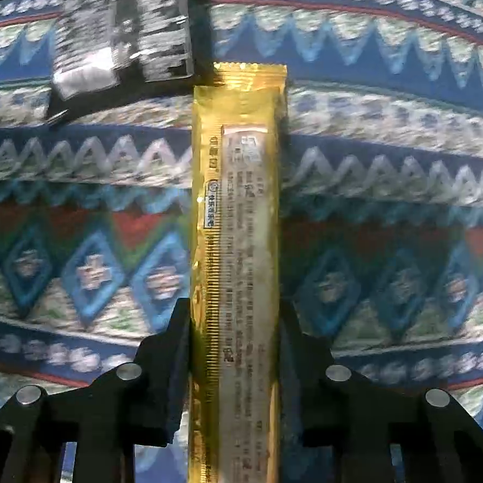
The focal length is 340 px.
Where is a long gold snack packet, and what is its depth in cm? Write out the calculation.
Pixel: (240, 223)
Edges: (191, 307), (278, 310)
Size in pixels = √((278 - 191)² + (310 - 307)²) = 87 px
Actual size ≈ 2.8 cm
Distance = focal length · actual size / size in pixels = 340 · 2.8 / 87 = 10.9 cm
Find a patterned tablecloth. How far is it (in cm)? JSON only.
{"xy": [411, 180], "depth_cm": 15.6}
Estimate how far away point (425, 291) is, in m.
0.144
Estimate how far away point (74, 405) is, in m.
0.066
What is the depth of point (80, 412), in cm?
6.4
